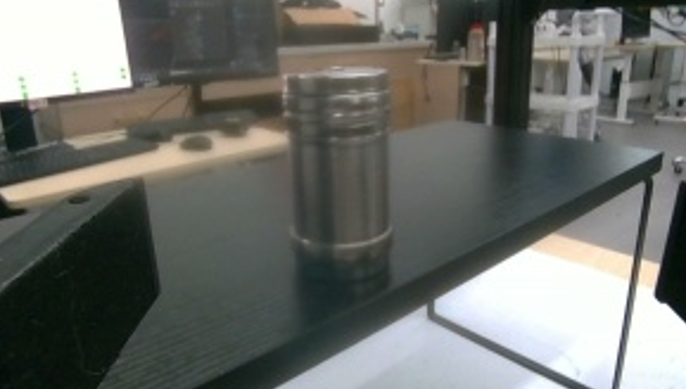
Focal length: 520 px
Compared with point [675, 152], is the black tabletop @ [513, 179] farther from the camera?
nope
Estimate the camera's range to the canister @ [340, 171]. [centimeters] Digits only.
19.0
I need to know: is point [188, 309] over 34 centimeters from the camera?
nope
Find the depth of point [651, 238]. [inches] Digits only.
88.8
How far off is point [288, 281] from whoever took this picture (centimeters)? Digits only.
20.7
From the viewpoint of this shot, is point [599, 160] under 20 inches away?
yep
